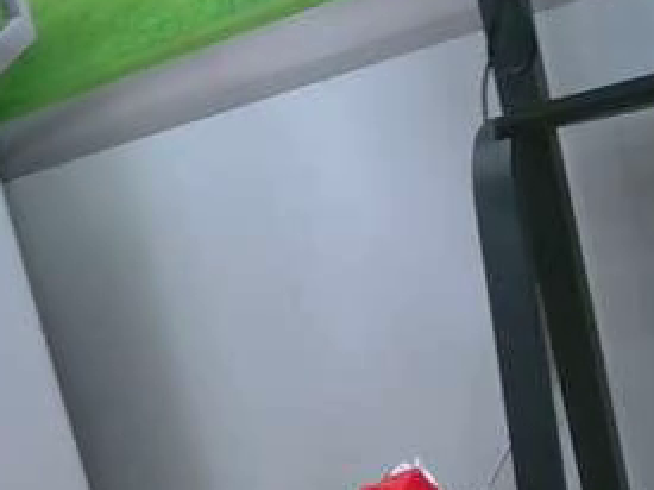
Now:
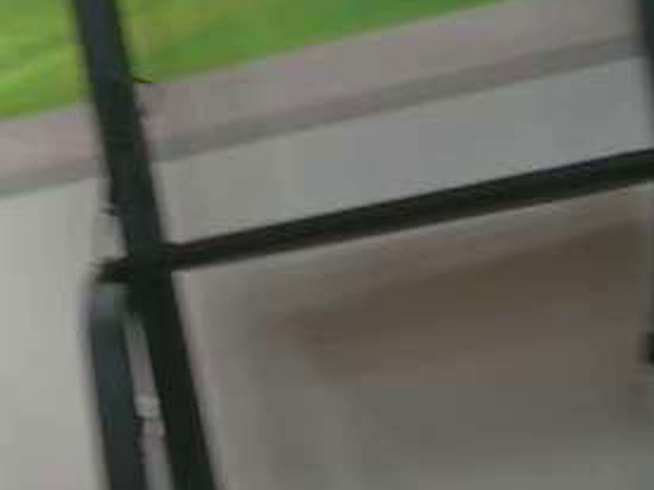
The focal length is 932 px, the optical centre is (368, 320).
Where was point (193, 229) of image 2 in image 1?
[575, 81]
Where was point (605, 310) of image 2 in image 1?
out of view
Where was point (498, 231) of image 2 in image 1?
out of view
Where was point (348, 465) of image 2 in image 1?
out of view
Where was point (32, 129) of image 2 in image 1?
out of view
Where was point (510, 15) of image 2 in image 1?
out of view
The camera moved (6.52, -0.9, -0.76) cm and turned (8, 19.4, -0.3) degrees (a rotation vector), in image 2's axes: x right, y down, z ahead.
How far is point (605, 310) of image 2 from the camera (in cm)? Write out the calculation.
Match in image 1: out of view, so can't triangulate
Depth by eye ≈ 97.7 cm
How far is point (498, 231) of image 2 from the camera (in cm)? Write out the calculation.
Match in image 1: out of view, so can't triangulate
Depth by eye ≈ 98.4 cm
